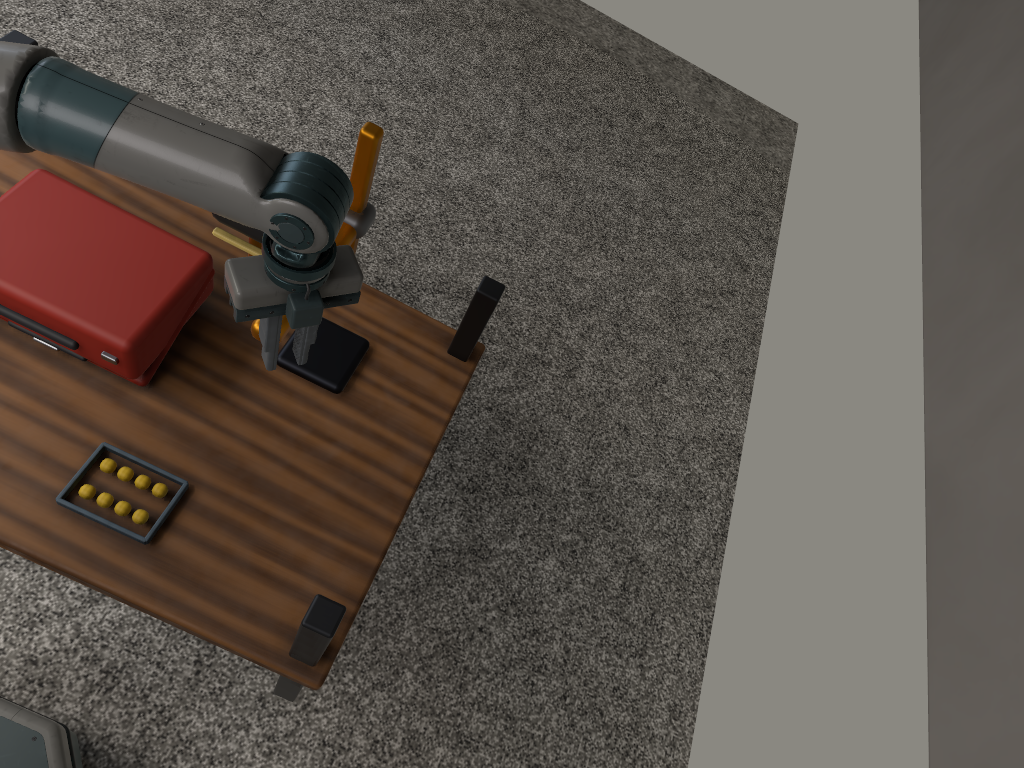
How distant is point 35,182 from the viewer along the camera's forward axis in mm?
1303

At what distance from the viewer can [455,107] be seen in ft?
10.663

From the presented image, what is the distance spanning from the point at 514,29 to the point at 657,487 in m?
2.526

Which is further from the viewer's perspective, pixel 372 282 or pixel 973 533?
pixel 372 282

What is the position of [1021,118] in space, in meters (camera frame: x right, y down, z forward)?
(1.100, -0.573, 1.553)

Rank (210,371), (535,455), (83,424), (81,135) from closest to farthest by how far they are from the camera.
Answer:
1. (81,135)
2. (83,424)
3. (210,371)
4. (535,455)

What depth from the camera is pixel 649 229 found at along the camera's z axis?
3274 mm

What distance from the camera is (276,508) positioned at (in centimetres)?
131.1

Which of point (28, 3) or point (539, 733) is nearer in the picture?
point (539, 733)

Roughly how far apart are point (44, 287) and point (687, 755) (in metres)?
2.041

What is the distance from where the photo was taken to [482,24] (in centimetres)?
363.9

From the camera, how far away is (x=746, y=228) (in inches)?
138.59

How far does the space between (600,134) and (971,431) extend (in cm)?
263.5

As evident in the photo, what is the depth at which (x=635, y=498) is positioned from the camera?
2.525 metres

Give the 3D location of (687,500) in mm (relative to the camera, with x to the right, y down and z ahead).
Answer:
(633, 420, 2594)

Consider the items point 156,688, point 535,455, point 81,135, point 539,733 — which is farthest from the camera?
point 535,455

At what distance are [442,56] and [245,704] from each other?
2.862 meters

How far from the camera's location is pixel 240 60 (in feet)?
9.680

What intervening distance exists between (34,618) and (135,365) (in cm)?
94.7

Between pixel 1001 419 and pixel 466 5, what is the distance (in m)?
3.351

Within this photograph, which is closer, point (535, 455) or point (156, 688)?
point (156, 688)

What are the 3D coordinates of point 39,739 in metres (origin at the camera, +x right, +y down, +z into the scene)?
(-0.953, 0.717, 1.451)

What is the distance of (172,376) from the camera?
137.0 cm
